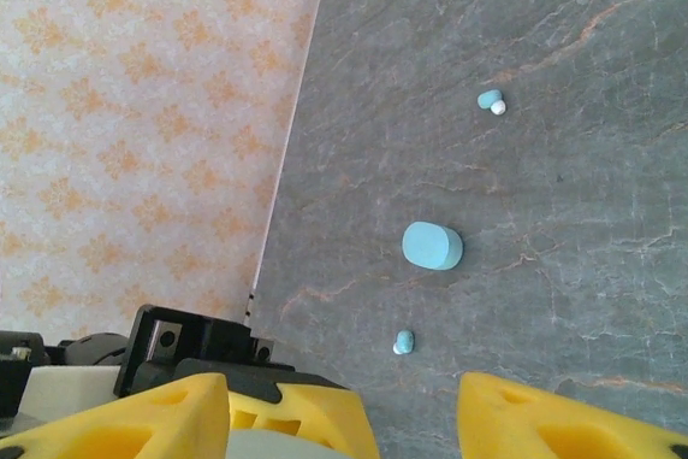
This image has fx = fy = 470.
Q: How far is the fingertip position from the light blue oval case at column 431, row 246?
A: 340 millimetres
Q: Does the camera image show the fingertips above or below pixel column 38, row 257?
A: below
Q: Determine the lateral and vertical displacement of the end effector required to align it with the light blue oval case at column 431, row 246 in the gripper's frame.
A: 80 millimetres to the right, then 136 millimetres down
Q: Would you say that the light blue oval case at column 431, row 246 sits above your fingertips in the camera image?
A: yes
